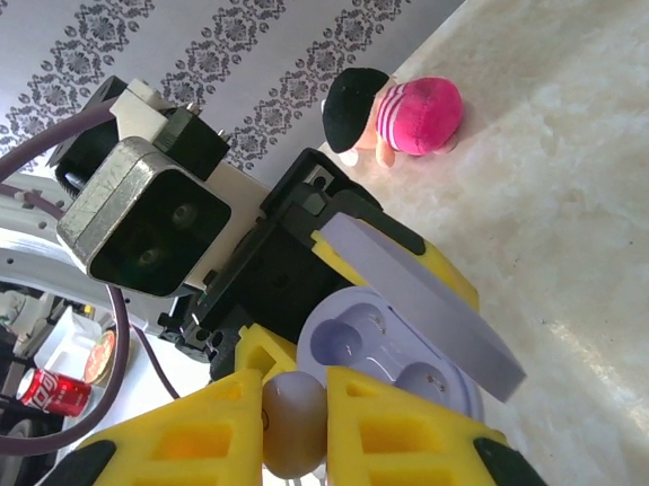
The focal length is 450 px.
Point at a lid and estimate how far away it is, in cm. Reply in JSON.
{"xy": [419, 297], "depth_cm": 8.7}
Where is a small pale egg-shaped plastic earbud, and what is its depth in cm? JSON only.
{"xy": [294, 396], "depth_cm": 8.5}
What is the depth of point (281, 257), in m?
0.18
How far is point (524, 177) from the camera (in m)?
0.41
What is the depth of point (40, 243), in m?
0.31
